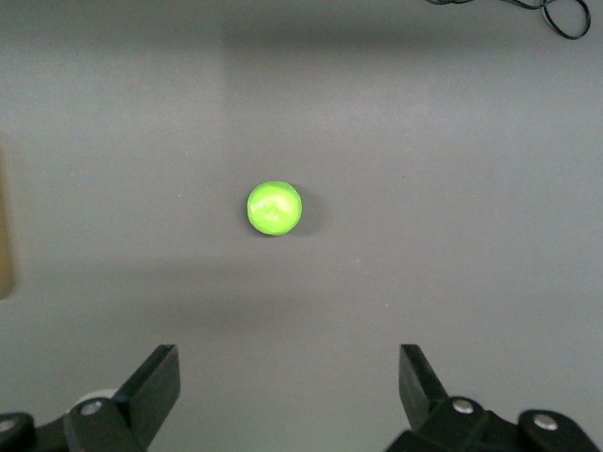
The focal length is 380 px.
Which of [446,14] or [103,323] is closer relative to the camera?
[446,14]

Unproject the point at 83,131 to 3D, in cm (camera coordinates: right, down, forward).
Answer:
(-32.4, -14.1, 56.0)

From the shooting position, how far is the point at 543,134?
0.55 metres

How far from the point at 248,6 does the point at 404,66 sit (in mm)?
237

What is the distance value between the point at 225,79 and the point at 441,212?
37.8 centimetres

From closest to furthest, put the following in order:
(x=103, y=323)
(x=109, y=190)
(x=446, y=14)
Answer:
(x=446, y=14)
(x=109, y=190)
(x=103, y=323)

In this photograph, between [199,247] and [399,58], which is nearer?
[399,58]

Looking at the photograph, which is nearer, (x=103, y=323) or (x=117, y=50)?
(x=117, y=50)

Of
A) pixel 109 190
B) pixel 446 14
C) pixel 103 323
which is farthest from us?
pixel 103 323

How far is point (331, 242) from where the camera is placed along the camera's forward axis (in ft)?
1.92

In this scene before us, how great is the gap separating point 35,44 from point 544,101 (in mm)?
740

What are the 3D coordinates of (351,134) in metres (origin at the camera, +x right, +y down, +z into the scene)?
(0.073, -0.136, 0.554)

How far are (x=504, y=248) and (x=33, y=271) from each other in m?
0.75

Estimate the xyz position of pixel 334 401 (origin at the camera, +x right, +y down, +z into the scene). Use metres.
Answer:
(0.056, 0.299, 0.637)

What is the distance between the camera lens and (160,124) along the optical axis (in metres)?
0.56

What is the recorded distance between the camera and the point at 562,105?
0.54 meters

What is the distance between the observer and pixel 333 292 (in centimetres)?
60.1

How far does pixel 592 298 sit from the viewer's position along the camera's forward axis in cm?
59.5

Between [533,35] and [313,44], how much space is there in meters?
0.31

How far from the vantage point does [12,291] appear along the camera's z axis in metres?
0.61

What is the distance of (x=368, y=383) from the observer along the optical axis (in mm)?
630

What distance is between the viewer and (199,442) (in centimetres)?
65.6

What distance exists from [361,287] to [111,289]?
15.85 inches
